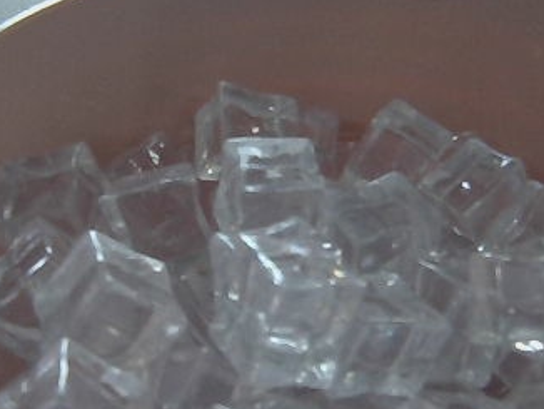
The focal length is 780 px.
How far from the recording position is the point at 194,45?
23.4 cm

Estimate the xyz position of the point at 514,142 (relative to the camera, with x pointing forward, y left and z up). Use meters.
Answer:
(0.233, -0.073, 0.018)

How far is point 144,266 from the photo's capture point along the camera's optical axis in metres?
0.169

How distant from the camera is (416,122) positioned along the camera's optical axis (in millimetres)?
230

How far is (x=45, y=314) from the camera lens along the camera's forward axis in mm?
162

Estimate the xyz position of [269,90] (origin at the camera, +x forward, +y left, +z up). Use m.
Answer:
(0.242, 0.001, 0.035)

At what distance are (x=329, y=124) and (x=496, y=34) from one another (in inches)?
2.14

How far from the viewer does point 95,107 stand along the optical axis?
22.2 centimetres

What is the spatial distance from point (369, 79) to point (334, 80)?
1.1cm

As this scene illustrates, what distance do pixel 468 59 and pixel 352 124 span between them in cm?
4.0

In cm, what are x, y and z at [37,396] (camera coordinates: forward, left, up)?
(14.2, 4.3, -3.5)

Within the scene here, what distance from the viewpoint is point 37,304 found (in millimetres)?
165

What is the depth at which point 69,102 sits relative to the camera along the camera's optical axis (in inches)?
8.48

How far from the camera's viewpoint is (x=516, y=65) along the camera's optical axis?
8.94 inches

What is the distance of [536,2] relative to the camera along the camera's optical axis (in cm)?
21.9

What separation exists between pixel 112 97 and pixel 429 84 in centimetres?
9.5
